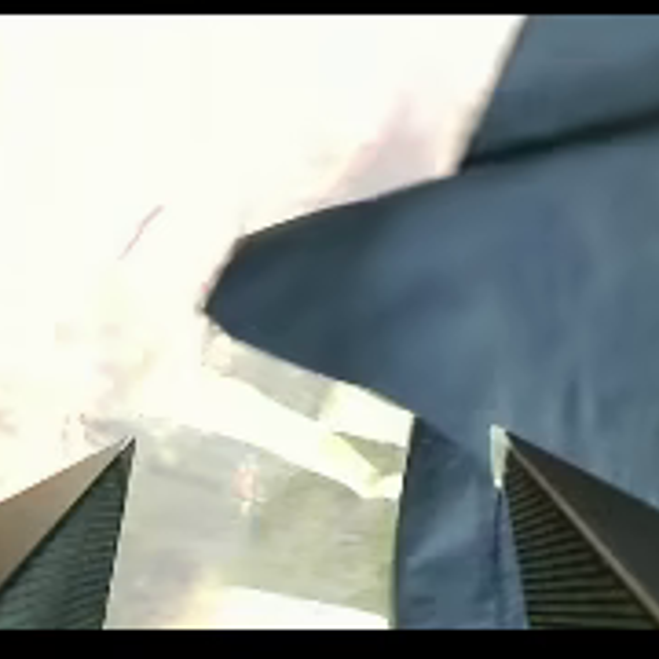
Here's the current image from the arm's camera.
Weighing the point at 162,199 against the point at 192,415 for camera distance, the nearer is the point at 162,199.
Looking at the point at 181,108 and the point at 338,166, the camera sits closer to the point at 181,108.
Along the camera's viewing axis, the point at 9,298 is 19.3 centimetres out.
The depth of the point at 203,45 is 19.0 centimetres.
The camera sees the point at 129,199 at a depth of 19.8 centimetres.
